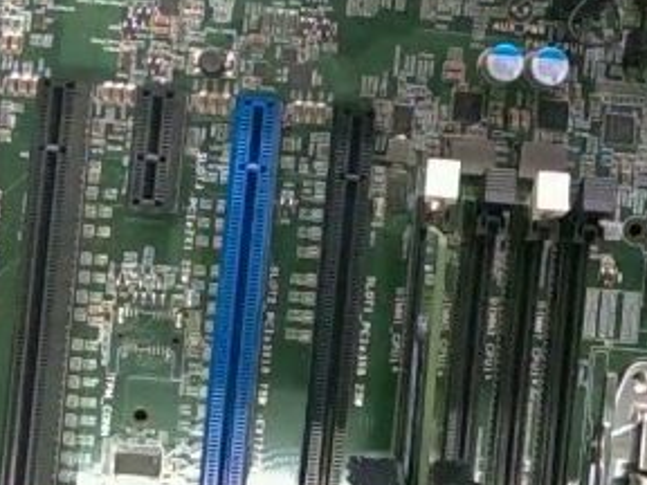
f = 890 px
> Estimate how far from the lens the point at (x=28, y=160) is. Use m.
0.192
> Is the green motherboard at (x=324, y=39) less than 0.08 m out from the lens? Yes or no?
no
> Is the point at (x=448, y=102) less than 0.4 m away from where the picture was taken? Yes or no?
yes
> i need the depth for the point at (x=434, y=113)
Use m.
0.189
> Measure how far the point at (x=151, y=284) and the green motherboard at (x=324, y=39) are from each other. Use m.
0.064
